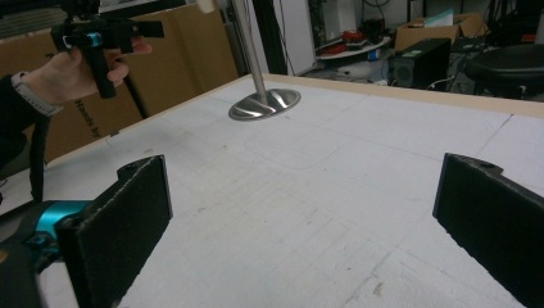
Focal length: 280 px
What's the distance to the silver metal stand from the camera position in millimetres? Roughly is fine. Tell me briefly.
The depth is 546 mm.

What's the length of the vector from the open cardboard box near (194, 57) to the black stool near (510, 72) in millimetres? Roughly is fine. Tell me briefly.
I get 1755 mm.

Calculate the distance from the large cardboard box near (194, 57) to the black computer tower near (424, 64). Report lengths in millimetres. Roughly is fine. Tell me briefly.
Roughly 1476 mm.

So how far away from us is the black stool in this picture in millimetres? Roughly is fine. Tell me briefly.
I'd estimate 917 mm.

